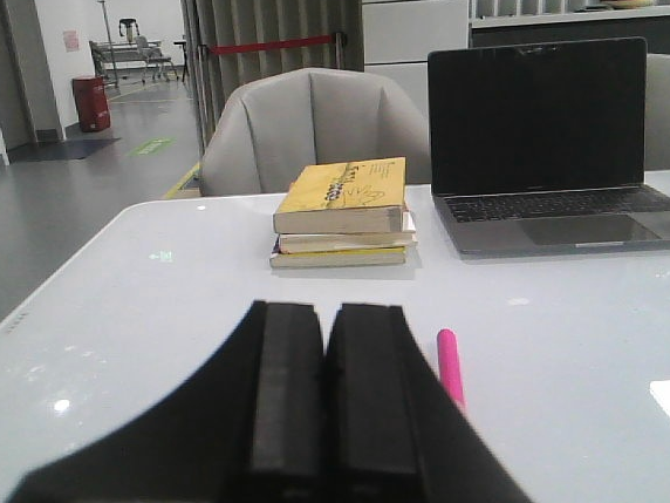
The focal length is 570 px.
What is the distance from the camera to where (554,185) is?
82.6cm

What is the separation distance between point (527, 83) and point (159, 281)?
55.4 centimetres

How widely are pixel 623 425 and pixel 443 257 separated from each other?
0.962 ft

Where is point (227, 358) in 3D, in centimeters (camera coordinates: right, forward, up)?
(-1.8, 9.5, -1.7)

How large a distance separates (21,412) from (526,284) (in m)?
0.46

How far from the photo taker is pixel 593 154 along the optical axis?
2.675ft

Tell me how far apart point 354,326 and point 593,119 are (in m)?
0.81

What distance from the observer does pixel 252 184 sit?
3.721 feet

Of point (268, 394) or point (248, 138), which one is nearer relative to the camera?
point (268, 394)

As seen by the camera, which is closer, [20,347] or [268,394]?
[268,394]

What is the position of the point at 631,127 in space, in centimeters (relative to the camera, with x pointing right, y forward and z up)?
(41.4, 80.4, 17.4)

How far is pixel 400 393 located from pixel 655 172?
0.96 meters

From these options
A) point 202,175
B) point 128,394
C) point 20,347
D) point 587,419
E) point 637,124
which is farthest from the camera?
point 202,175

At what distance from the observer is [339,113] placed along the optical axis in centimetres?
117.3

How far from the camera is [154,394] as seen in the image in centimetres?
45.7

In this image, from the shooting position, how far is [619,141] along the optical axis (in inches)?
31.88

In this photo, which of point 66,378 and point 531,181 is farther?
point 531,181

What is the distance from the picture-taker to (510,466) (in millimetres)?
368

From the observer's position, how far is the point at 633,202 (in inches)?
29.68

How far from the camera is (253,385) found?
8.8 centimetres

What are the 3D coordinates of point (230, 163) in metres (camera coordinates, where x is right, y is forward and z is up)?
(-0.201, 1.089, 0.168)

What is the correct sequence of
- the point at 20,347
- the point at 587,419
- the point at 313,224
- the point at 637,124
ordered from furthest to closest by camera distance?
the point at 637,124 → the point at 313,224 → the point at 20,347 → the point at 587,419
